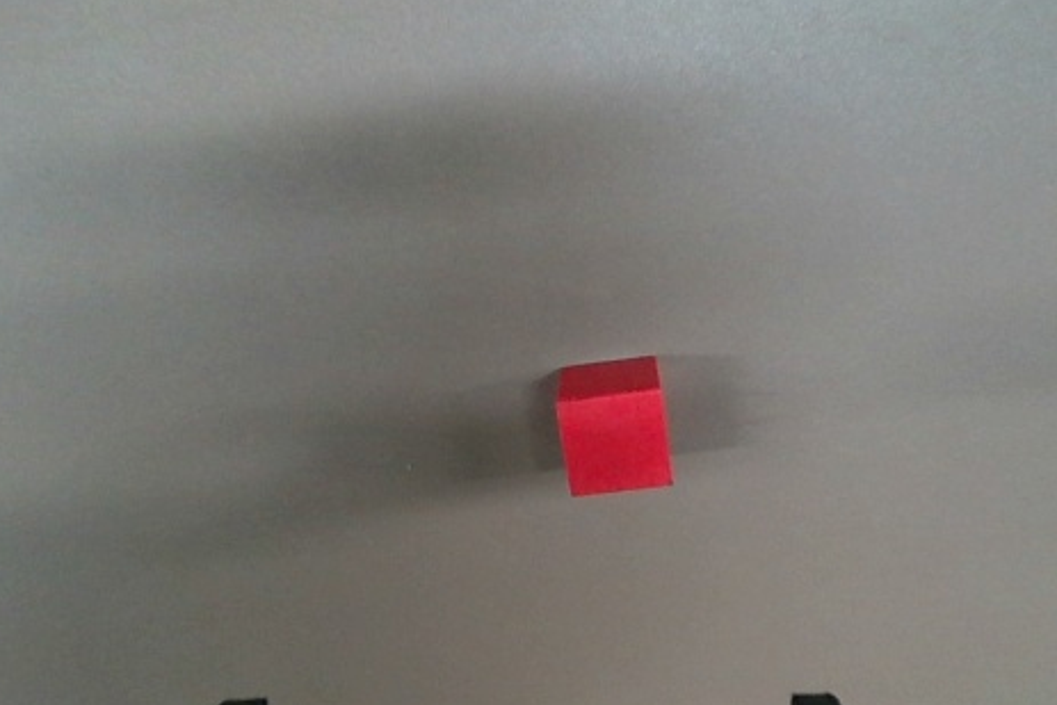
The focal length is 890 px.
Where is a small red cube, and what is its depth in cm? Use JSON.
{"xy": [612, 400], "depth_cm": 29.0}
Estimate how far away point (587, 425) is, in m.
0.29
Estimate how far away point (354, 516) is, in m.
0.34
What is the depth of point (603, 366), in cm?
31.6
